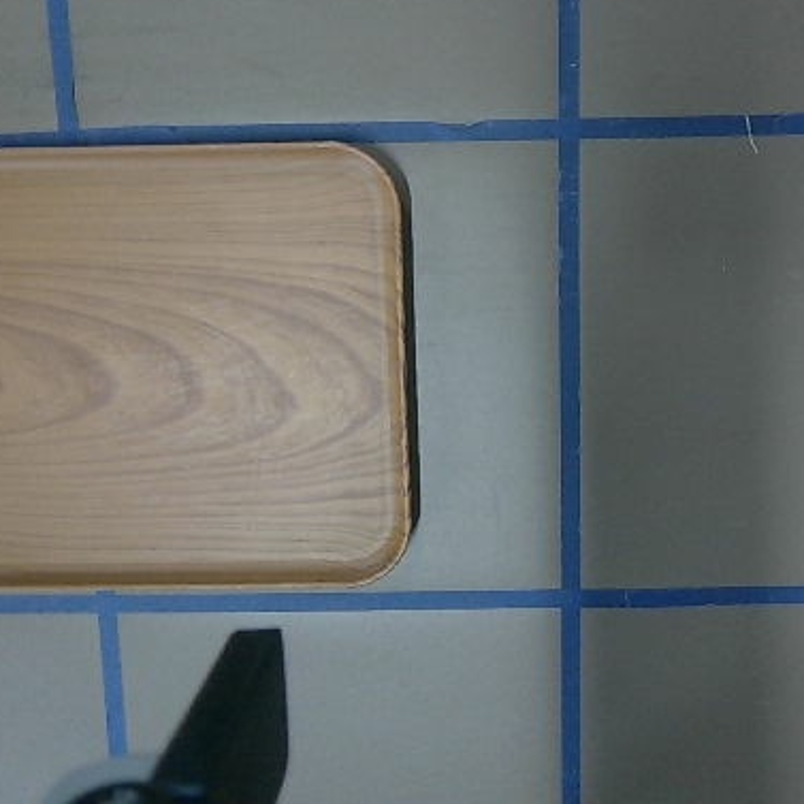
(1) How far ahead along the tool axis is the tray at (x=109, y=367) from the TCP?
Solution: 34cm
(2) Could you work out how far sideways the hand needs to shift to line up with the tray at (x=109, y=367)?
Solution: 21cm left
